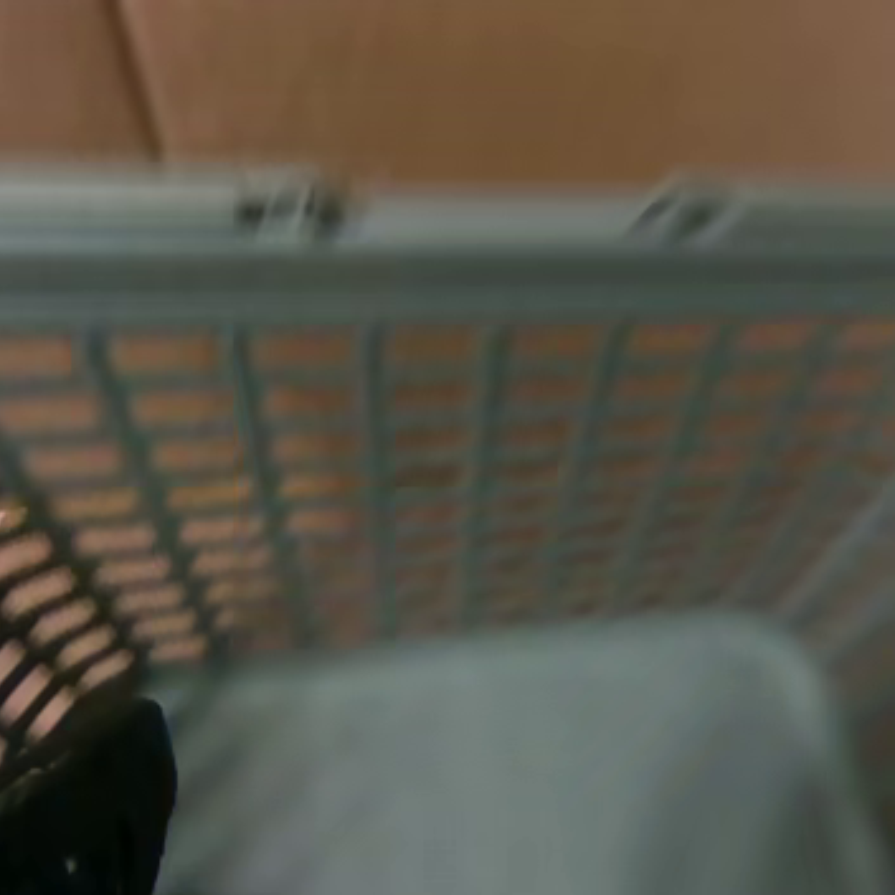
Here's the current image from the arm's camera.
the grey basket seen at (199, 427) offset left or right: 105 mm left
TCP to the grey basket seen at (199, 427) along tool axis: 146 mm
